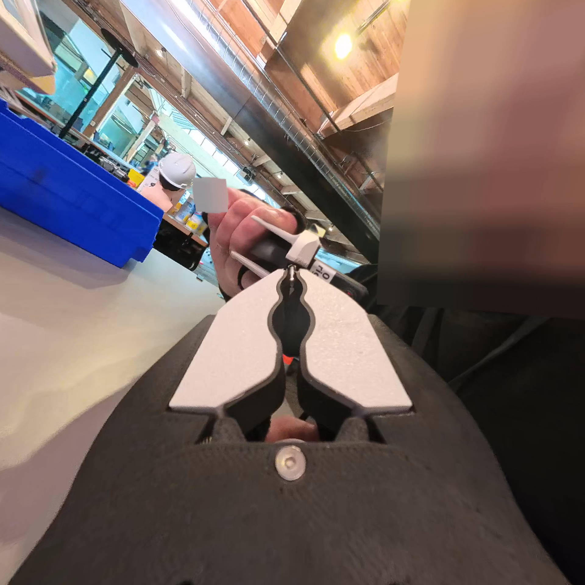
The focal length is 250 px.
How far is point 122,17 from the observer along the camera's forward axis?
491.9cm

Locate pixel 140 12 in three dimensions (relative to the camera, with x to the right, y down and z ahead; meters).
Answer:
(-1.902, -3.494, 3.061)

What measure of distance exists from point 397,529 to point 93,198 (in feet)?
1.489

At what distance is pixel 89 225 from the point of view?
35.4cm

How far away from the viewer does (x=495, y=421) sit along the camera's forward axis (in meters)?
0.211

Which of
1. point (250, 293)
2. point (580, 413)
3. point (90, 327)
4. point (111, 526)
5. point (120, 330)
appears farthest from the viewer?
point (120, 330)

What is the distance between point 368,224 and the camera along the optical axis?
181.81 inches

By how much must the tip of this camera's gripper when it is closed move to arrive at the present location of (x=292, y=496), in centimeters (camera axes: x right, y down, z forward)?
(0.0, 4.7, -9.8)

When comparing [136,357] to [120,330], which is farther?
[120,330]

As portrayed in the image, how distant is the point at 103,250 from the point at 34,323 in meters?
0.216

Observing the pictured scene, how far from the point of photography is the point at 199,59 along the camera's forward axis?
338.9 centimetres

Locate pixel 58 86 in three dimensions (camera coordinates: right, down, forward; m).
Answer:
(-4.505, -3.982, 4.735)

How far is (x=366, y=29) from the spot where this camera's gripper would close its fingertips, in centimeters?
366.8

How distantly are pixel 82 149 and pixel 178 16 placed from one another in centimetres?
247.2

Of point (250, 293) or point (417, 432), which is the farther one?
point (250, 293)

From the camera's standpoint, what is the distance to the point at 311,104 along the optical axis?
12.313 ft

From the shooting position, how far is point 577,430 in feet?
0.581

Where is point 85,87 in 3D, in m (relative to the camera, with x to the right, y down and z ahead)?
(-4.169, -4.138, 4.949)

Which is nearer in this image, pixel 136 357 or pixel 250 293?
pixel 250 293

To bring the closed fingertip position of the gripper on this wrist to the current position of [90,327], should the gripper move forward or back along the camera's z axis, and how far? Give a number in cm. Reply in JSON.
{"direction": "forward", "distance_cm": 8.9}

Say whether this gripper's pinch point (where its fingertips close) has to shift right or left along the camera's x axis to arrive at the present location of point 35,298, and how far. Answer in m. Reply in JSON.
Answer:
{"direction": "left", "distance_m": 0.229}

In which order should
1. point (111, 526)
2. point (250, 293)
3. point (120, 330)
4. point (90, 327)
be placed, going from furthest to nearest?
point (120, 330), point (90, 327), point (250, 293), point (111, 526)

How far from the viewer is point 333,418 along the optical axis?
6.9 centimetres

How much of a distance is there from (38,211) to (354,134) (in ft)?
13.939

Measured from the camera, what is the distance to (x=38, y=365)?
167 millimetres

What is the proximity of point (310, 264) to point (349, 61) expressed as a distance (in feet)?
12.742

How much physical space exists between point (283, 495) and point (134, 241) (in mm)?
432
